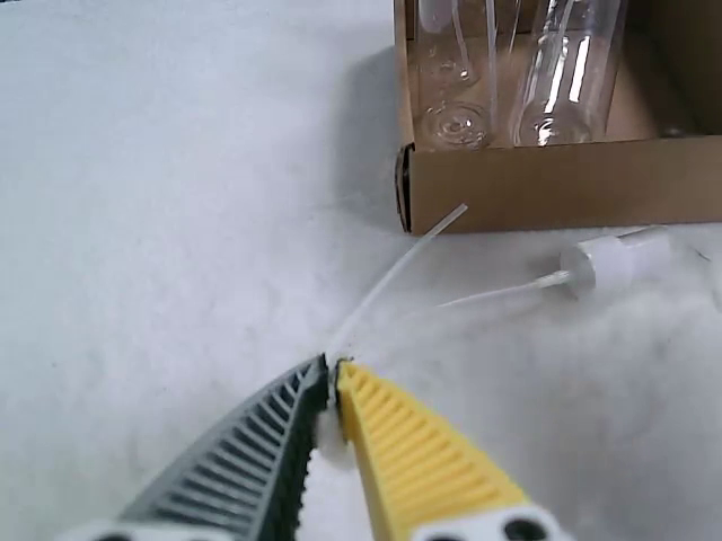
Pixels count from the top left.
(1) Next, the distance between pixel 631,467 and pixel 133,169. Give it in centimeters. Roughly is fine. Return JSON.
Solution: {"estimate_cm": 27}
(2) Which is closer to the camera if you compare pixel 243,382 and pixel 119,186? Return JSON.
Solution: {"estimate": "pixel 243,382"}
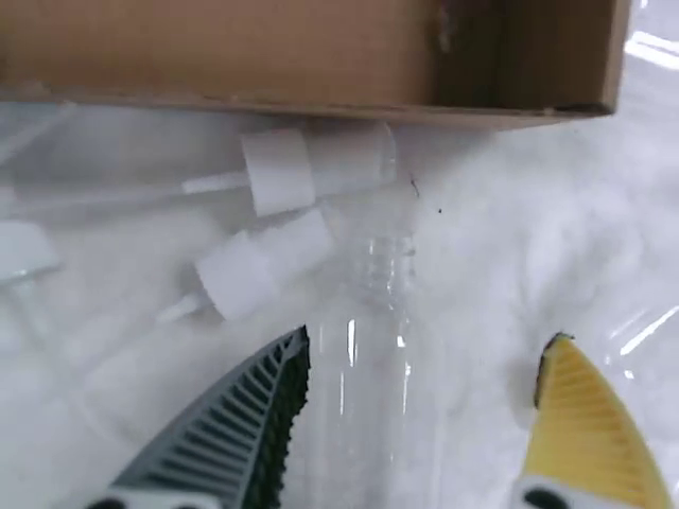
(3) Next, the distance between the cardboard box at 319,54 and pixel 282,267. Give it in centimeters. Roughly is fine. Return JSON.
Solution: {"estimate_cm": 6}
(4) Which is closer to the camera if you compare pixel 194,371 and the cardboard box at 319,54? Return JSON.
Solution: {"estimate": "cardboard box at 319,54"}
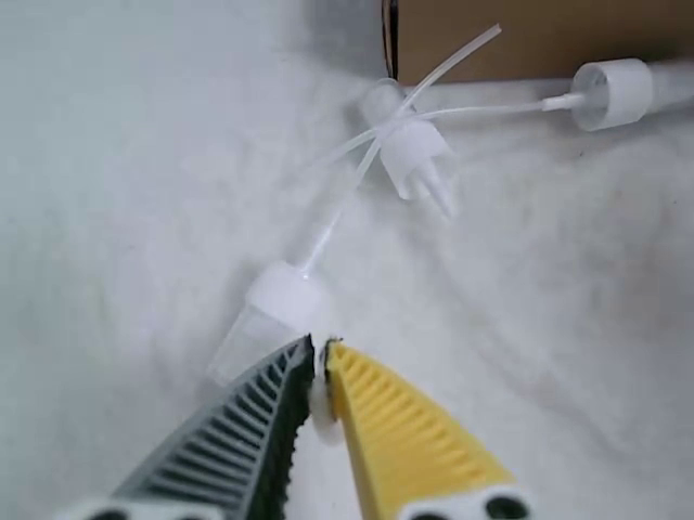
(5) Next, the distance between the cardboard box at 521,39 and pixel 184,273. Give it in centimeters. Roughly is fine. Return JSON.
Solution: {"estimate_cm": 14}
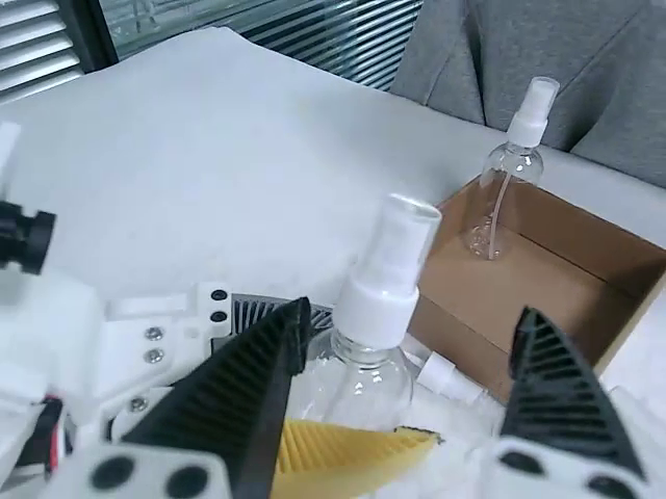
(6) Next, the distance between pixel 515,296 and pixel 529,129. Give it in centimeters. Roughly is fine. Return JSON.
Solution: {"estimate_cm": 13}
